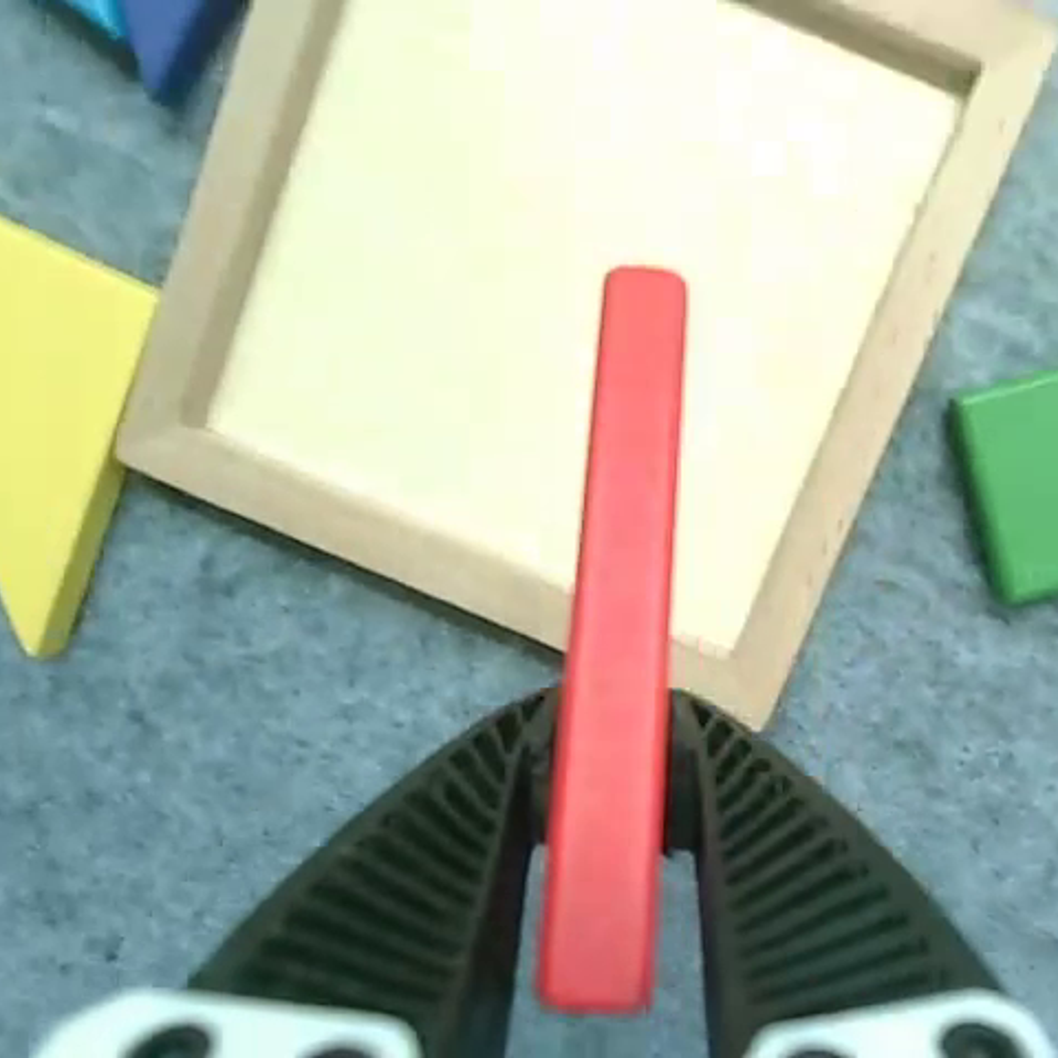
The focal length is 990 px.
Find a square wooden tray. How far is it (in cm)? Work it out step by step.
Pixel: (889, 419)
Endpoints: (223, 100), (916, 377)
Size in pixels = sqrt((916 - 223)^2 + (377 - 100)^2) = 746 px
Real size: about 12.4 cm
Distance from the camera = focal length * real size / size in pixels = 990 * 12.4 / 746 = 16.5 cm
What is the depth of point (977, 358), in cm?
17.4
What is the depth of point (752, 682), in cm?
17.3
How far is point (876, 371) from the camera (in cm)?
16.6
